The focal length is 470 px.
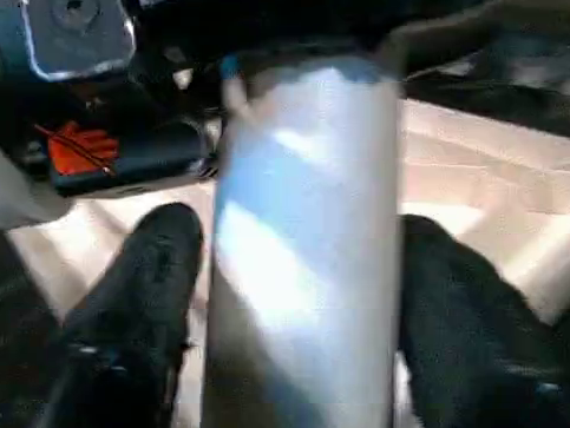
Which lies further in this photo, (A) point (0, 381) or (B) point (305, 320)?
(A) point (0, 381)

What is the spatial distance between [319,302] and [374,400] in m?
0.021

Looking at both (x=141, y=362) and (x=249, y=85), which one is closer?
(x=141, y=362)

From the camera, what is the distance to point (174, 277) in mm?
82

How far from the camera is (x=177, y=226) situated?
9.2 cm

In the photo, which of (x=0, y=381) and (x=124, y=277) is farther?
(x=0, y=381)

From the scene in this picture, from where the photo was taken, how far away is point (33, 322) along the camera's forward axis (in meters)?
0.323

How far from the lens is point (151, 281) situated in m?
0.079

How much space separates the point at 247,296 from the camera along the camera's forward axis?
8.8cm

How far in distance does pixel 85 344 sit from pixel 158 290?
16 millimetres

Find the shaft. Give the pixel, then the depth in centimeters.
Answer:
(302, 267), 8.6 centimeters

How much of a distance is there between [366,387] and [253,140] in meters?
0.050

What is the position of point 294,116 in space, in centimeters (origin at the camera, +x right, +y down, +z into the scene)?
(0.2, -1.9, 9.0)

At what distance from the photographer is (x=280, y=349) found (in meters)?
0.086

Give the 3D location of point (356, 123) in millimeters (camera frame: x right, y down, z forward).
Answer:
(14, -17, 91)

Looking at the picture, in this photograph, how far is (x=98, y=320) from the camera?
0.228ft

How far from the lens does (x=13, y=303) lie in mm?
342
